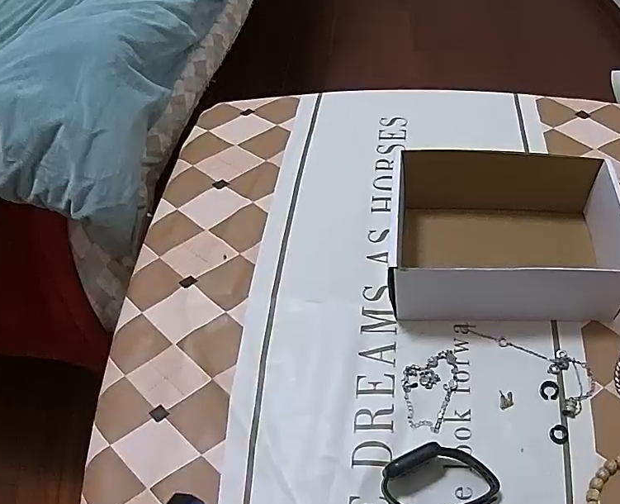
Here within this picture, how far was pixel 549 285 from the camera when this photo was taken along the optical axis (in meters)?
0.323

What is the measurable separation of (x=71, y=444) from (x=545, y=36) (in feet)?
5.607

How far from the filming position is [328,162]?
50.8 centimetres

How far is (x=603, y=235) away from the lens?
14.52 inches

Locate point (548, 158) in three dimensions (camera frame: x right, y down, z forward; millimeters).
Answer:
(188, -83, 376)

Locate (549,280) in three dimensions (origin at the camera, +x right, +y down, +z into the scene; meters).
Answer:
(0.162, 0.016, 0.317)

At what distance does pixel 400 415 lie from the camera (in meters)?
0.337

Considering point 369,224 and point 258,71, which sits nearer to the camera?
point 369,224

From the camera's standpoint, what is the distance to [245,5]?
35.35 inches

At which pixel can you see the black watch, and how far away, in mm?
(438,480), 304 mm

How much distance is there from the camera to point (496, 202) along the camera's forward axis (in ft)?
1.404

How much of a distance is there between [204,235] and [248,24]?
4.857 ft

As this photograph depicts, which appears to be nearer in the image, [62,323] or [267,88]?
[62,323]

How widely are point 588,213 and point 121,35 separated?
0.537 meters

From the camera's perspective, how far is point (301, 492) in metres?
0.317

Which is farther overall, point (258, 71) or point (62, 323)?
point (258, 71)

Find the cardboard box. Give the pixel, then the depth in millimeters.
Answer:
(513, 237), 411 millimeters

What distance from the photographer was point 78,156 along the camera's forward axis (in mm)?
474

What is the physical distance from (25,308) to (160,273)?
0.317 meters
